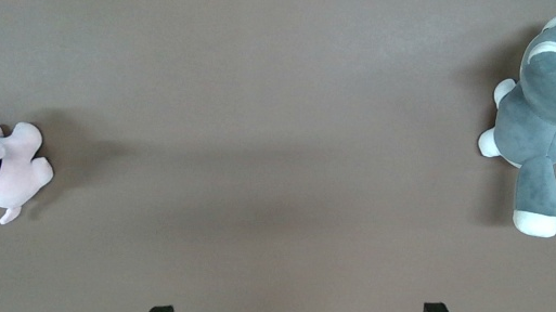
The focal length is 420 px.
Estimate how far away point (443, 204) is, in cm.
61.7
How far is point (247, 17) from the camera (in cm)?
57.7
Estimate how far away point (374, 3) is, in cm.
56.8
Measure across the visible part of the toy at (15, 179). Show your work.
Physical span ~ 13.5 cm
Edge pixels: (15, 126), (15, 217)
Span in pixels = 217 - 126 = 91 px
